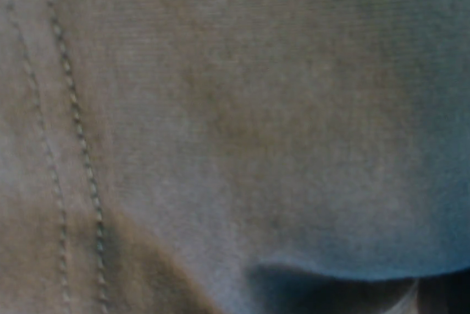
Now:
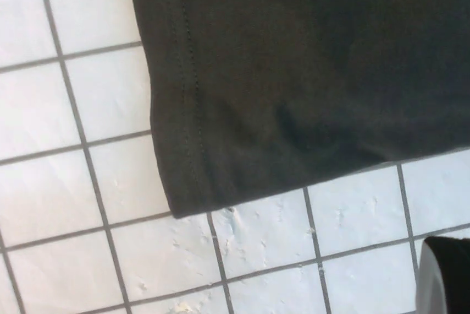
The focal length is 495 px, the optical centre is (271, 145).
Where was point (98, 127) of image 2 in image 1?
out of view
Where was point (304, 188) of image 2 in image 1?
out of view
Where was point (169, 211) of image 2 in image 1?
out of view
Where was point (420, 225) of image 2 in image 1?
out of view
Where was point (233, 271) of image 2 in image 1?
out of view
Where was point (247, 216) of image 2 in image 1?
out of view
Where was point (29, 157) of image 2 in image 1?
out of view
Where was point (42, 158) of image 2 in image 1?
out of view
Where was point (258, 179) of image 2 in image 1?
out of view
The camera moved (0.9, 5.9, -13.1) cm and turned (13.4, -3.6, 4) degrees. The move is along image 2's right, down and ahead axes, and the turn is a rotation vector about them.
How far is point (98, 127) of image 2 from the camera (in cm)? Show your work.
In image 1: out of view, so can't triangulate
Estimated depth ≈ 22.6 cm
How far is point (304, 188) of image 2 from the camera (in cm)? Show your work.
In image 1: out of view, so can't triangulate
Estimated depth ≈ 23.9 cm
